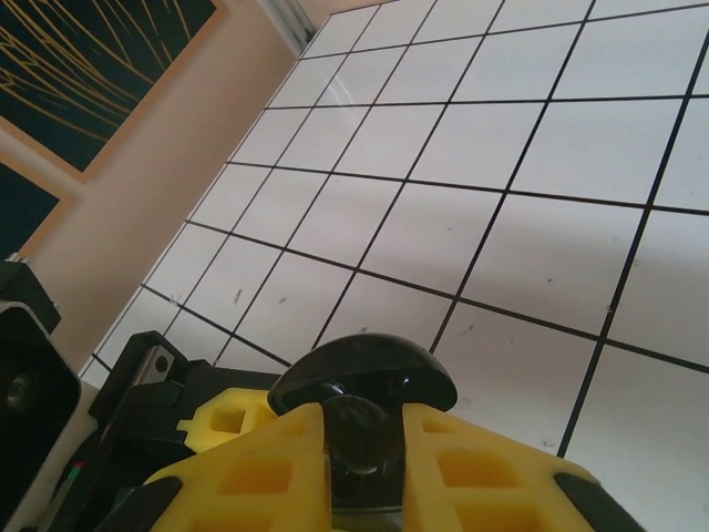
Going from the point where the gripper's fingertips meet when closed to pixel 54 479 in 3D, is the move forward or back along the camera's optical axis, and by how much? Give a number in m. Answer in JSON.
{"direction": "forward", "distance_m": 0.030}

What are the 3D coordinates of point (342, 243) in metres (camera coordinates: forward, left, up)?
(0.416, 0.011, 0.026)

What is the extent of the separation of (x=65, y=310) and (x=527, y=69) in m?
0.608

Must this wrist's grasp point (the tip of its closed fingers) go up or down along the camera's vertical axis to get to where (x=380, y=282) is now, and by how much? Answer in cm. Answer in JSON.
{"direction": "up", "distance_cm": 2.5}

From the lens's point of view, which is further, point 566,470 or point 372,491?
point 372,491

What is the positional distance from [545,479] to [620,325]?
243 millimetres

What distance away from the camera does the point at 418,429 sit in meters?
0.078

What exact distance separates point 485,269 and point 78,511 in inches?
11.06

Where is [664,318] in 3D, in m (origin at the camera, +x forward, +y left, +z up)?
(0.254, -0.182, -0.028)

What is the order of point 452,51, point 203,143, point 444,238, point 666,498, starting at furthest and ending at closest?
1. point 203,143
2. point 452,51
3. point 444,238
4. point 666,498

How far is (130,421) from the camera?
5.23 inches

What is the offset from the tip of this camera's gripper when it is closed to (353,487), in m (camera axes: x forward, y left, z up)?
(0.002, 0.002, -0.013)

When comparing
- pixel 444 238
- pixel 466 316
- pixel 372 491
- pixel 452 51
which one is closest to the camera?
pixel 372 491

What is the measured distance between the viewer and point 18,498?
99 mm

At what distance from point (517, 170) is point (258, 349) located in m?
0.274

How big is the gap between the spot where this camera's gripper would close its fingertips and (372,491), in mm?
14

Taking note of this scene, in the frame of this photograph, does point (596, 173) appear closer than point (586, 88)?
Yes

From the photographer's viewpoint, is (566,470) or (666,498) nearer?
(566,470)

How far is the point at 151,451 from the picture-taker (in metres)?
0.134

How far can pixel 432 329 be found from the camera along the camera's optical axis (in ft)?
1.062

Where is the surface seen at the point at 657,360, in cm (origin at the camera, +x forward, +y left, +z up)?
(24.5, -17.1, -5.1)

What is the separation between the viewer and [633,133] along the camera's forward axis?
1.062ft

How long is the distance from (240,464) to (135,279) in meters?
0.589

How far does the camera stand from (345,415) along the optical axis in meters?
0.087

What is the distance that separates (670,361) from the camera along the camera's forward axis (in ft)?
0.791

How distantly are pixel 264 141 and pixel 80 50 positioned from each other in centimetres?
23.8

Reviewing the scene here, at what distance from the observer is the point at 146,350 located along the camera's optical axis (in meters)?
0.159
